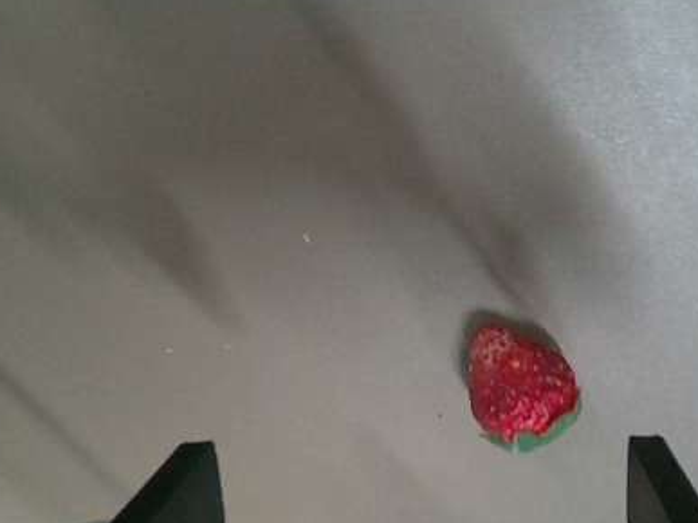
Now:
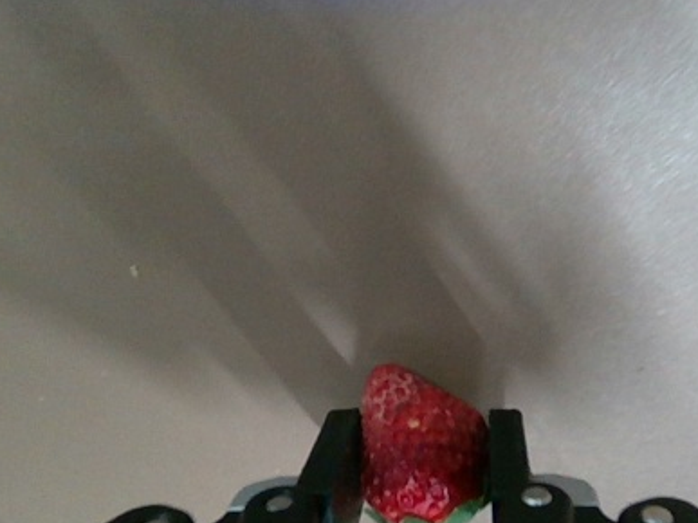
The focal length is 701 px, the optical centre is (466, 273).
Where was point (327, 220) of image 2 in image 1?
[446, 206]
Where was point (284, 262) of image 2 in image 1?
[412, 240]
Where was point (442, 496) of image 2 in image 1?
[543, 414]
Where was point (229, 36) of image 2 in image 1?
[372, 71]
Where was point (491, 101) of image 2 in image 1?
[571, 110]
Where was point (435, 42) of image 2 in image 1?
[528, 68]
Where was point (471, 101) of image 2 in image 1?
[556, 111]
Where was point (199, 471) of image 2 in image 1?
[343, 410]
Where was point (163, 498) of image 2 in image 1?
[314, 433]
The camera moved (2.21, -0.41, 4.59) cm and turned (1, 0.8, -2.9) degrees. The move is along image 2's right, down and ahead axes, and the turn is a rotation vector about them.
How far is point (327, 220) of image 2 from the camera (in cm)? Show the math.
Match in image 1: (446, 206)
Lens distortion: small
With the camera's turn undone = (446, 206) rotated by (-1, -0.8, 2.9) degrees = (439, 217)
Parallax in x = 439 - 327 = 112 px
Pixels from centre = 439 - 466 = -27 px
Depth = (focal length * move right - pixels from centre * move ahead) / parallax = (701 * 2.21 - (-27) * 4.59) / 112 = (1549.21 - (-123.93)) / 112 = 1673.14 / 112 = 14.9 cm
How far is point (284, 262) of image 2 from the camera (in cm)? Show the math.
Match in image 1: (412, 240)
Lens distortion: small
With the camera's turn undone = (412, 240) rotated by (-1, -0.8, 2.9) degrees = (404, 249)
Parallax in x = 404 - 284 = 120 px
Pixels from centre = 404 - 466 = -62 px
Depth = (focal length * move right - pixels from centre * move ahead) / parallax = (701 * 2.21 - (-62) * 4.59) / 120 = (1549.21 - (-284.58)) / 120 = 1833.79 / 120 = 15.3 cm
